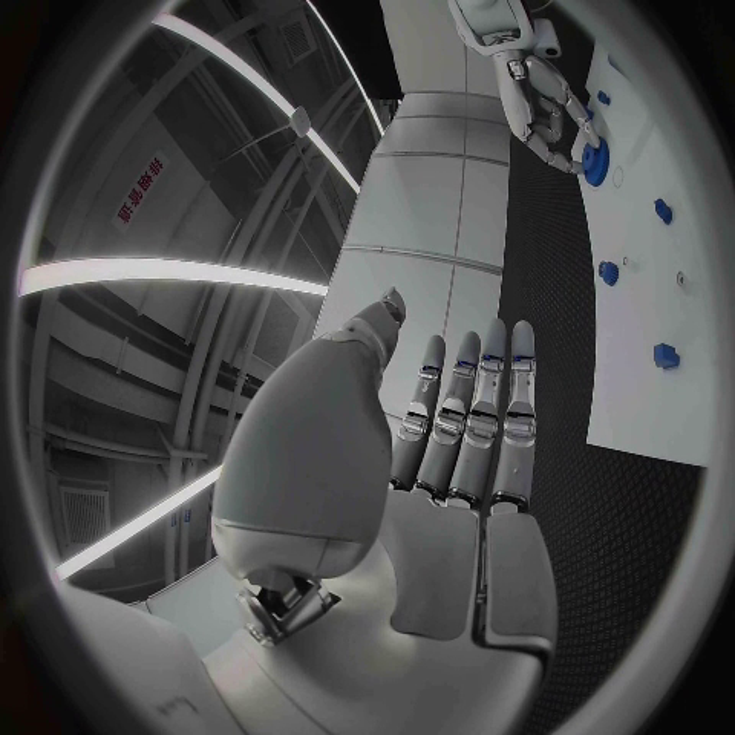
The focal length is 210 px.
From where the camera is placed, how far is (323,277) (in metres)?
3.257

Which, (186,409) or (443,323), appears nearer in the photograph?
(443,323)

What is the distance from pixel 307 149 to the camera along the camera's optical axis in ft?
6.944

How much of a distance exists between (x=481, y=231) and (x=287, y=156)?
235.9cm

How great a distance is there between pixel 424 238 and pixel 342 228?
247.3cm

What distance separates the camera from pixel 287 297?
2633 mm

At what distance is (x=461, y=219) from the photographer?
1172 mm

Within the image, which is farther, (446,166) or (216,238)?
(216,238)

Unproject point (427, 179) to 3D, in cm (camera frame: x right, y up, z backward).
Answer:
(43.2, 117.4, -129.8)

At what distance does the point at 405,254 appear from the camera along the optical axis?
1.273 m

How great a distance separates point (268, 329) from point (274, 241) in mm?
936

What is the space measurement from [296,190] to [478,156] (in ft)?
7.312

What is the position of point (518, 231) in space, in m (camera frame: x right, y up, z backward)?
(0.386, 0.293, -0.417)

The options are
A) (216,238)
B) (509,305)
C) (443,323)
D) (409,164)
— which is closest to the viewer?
(509,305)

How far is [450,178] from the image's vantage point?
1.236m

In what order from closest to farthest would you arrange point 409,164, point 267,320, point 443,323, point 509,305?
point 509,305
point 443,323
point 409,164
point 267,320

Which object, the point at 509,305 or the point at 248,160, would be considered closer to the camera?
the point at 509,305

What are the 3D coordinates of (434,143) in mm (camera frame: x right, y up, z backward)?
(542, 1582, -1333)

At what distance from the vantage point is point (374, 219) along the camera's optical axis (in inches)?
55.00

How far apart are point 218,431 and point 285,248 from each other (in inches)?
76.14

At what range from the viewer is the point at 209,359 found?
67.14 inches

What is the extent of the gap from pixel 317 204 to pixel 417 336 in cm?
261.0

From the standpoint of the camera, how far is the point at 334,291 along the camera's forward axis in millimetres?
1392
